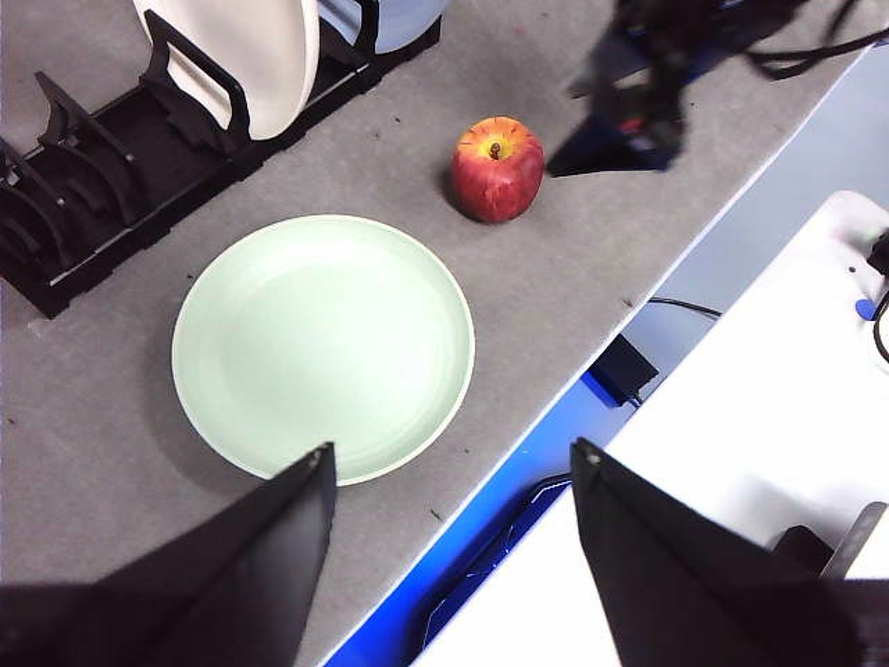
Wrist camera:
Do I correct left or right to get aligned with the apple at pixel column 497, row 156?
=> Right.
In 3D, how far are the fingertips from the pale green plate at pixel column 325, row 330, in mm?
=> 334 mm.
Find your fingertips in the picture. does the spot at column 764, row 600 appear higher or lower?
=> Lower.
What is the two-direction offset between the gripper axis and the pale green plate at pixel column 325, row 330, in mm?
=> 93 mm to the left and 84 mm down.
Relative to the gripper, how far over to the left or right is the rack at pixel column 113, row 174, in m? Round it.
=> 0.25 m to the left.
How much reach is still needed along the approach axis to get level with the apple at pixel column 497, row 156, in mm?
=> 372 mm.
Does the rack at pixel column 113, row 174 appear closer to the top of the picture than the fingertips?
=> Yes.
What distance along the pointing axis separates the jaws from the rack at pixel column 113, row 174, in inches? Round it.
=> 14 in.
